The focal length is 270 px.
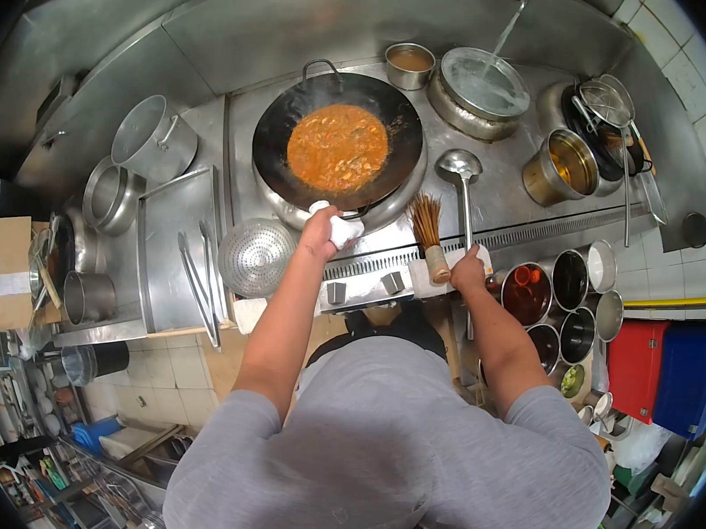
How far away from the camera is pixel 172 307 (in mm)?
775

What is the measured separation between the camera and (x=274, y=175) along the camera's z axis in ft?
2.17

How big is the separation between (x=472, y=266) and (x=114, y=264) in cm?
139.5

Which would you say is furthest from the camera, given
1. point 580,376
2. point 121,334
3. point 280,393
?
point 121,334

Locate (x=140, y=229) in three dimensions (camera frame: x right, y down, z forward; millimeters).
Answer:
(-821, -134, 806)

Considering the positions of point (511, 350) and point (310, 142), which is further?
point (310, 142)

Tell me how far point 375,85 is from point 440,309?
4.191ft

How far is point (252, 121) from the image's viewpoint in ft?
2.94

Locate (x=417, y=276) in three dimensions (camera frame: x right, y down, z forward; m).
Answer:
(0.177, 0.032, 0.729)

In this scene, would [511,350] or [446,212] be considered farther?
[446,212]

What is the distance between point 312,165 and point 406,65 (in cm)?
55.3

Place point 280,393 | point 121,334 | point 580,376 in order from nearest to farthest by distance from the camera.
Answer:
point 280,393 → point 580,376 → point 121,334

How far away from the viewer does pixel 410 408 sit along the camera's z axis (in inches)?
12.07

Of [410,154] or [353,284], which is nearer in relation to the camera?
[410,154]

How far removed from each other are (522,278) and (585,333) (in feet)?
1.22

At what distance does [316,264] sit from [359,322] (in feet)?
3.26

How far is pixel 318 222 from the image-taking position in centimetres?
53.8

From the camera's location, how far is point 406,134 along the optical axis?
2.178ft

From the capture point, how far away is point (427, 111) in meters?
0.87

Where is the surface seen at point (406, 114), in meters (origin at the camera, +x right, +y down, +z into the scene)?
(0.145, -0.402, 0.639)

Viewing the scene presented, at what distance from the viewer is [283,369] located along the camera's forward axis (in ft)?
1.29

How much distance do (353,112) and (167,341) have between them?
1833mm

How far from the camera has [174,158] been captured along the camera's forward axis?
2.378ft
